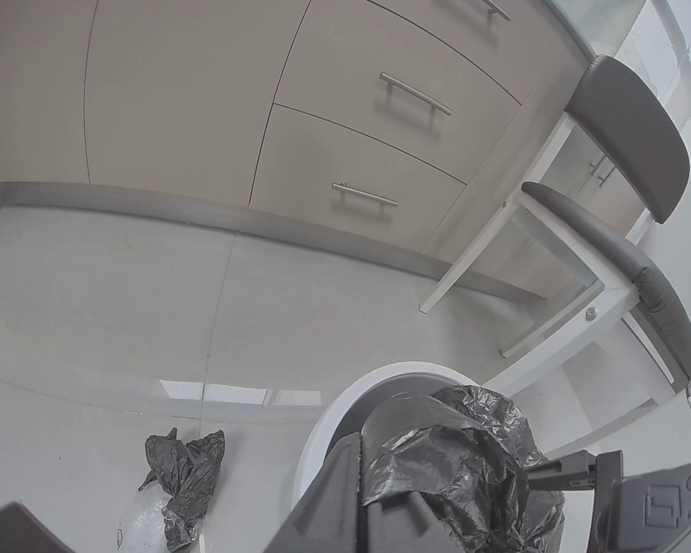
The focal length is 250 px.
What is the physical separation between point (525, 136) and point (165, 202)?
0.845 metres

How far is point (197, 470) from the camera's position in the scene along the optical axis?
19.6cm

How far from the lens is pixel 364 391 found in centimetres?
17.4

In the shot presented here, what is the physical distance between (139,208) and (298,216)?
0.404m

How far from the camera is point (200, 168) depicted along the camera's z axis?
45.2cm

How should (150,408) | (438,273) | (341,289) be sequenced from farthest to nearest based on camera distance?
(438,273) → (341,289) → (150,408)

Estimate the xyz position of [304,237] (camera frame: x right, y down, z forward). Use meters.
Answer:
(-0.110, -0.106, 0.673)

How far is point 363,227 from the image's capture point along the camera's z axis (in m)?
0.613

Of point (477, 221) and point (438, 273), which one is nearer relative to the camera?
point (477, 221)

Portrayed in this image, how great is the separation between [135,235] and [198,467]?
0.536 metres

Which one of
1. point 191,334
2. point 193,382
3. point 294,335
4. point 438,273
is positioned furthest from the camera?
point 438,273

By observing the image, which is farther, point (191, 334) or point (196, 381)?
point (191, 334)

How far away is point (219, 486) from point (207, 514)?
0.138ft

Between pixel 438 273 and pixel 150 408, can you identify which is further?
pixel 438 273

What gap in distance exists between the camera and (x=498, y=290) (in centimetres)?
94.1

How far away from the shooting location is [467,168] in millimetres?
526

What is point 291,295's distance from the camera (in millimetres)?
551

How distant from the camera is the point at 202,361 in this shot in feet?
1.211

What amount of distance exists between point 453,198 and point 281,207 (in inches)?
15.83

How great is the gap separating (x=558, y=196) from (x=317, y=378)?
19.82 inches

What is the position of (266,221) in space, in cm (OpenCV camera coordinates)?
(-19.7, -13.9, 61.8)

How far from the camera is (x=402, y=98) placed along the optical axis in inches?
16.40

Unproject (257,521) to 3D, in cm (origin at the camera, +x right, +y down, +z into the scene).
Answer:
(-12.2, 31.4, 22.8)
